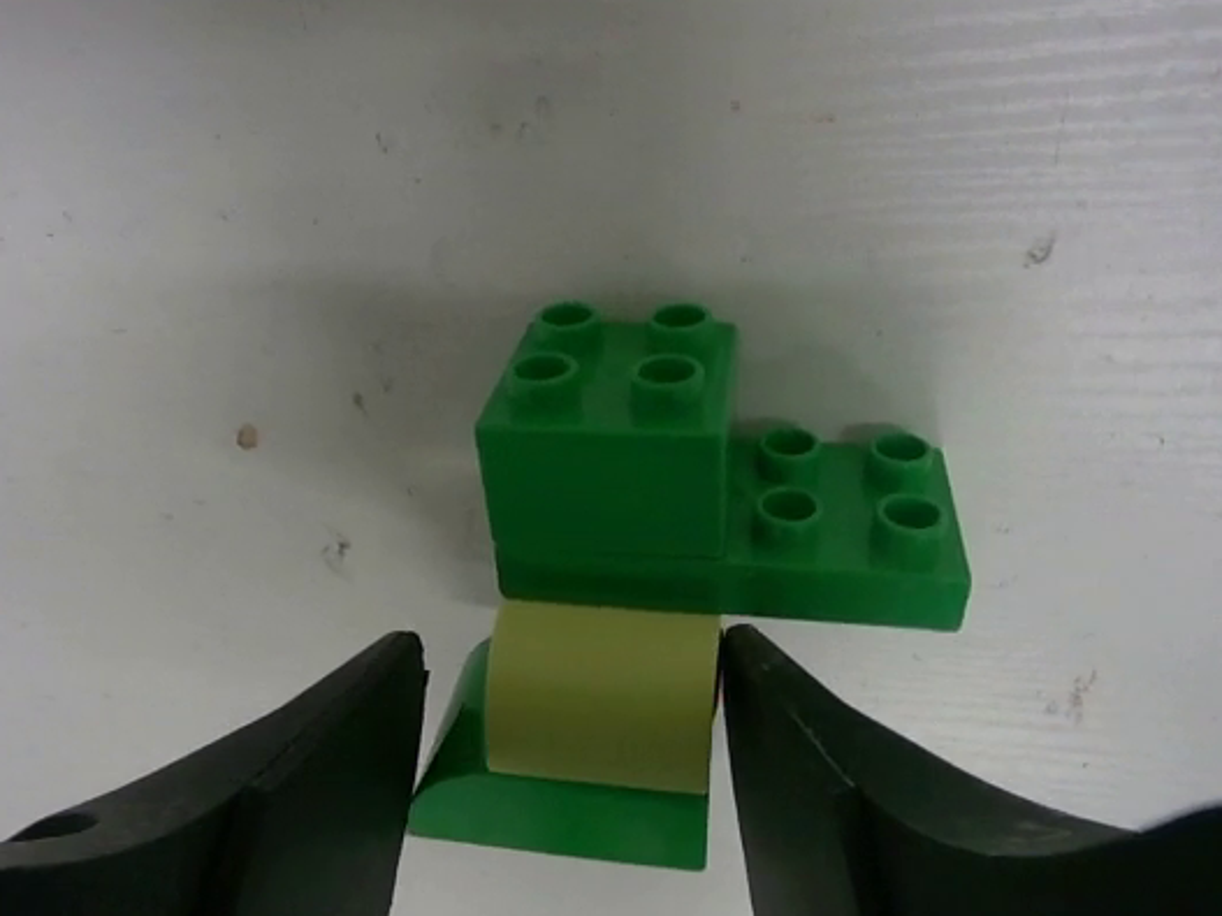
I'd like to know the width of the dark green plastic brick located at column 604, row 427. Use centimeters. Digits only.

3.1

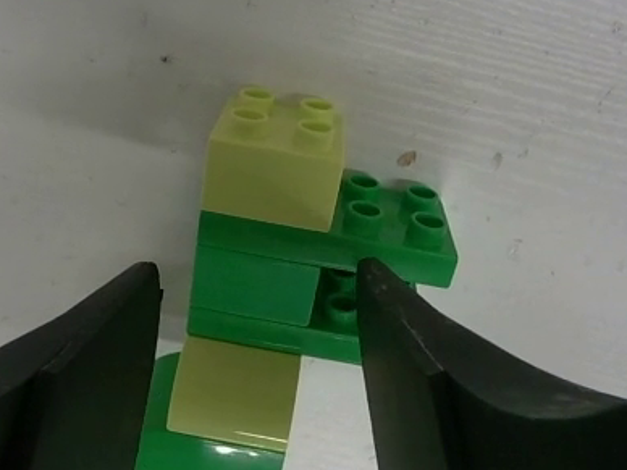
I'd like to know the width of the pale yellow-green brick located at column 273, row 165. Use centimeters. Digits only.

3.1

